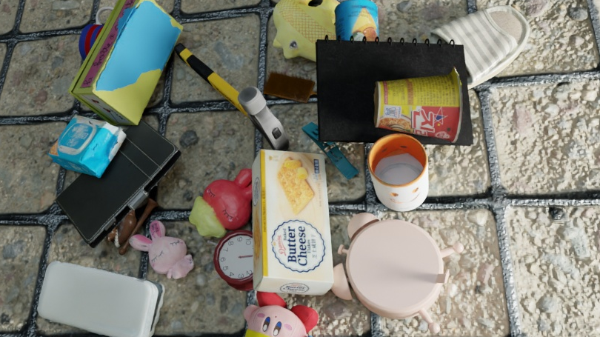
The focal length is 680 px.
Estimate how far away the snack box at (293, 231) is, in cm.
100.6
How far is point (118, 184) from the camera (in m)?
1.13
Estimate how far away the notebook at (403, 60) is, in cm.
103.5
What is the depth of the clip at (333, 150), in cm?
107.4
